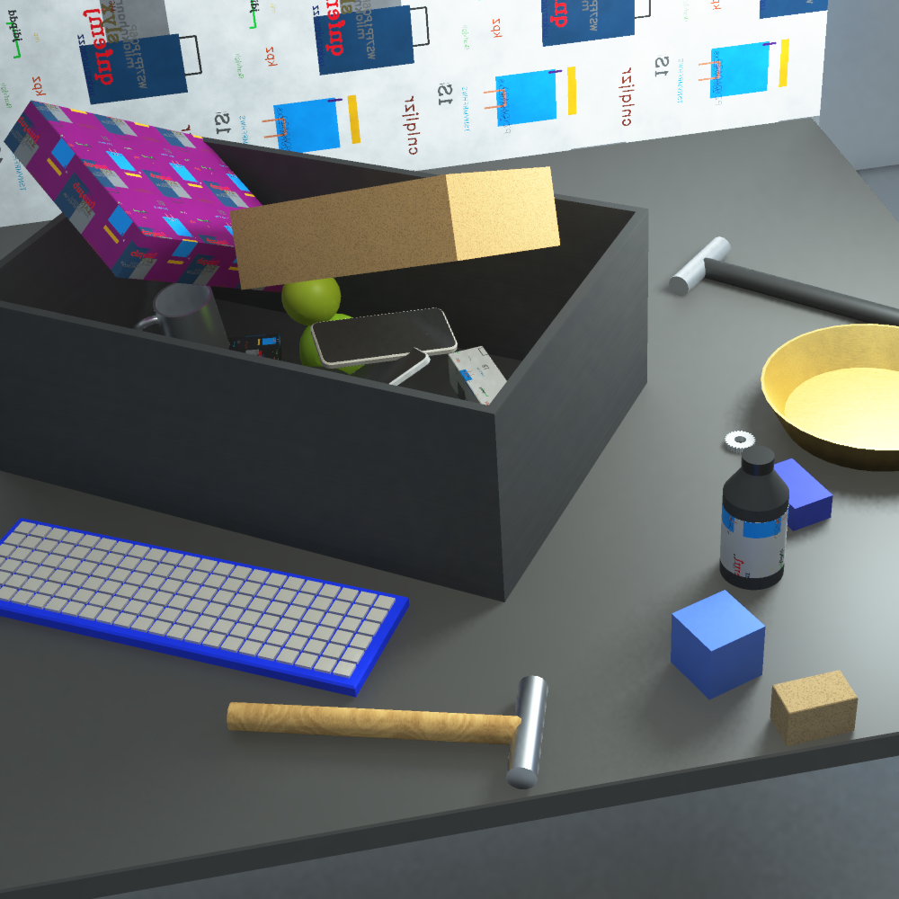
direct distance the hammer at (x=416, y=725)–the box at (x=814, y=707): 0.34m
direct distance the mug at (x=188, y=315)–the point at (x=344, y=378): 0.39m
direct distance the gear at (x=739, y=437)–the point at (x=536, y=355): 0.34m
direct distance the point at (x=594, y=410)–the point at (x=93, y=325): 0.51m
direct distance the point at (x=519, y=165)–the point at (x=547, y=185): 0.64m
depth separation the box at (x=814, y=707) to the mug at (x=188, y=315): 0.46m
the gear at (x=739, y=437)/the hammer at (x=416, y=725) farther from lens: the gear
